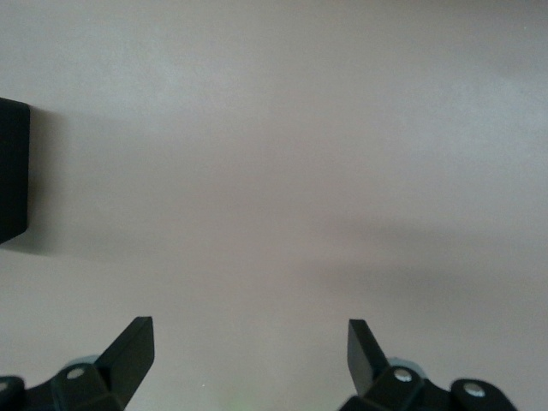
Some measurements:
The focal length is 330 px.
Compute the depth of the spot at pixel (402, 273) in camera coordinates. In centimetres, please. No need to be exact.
58 centimetres.

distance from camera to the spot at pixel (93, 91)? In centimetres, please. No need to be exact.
53 centimetres.

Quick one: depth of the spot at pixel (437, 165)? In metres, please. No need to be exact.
0.54 metres.

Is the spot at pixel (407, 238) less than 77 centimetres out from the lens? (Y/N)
Y.

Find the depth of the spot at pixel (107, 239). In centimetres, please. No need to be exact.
58 centimetres.

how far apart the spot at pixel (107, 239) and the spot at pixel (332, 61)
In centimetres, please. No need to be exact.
48 centimetres.

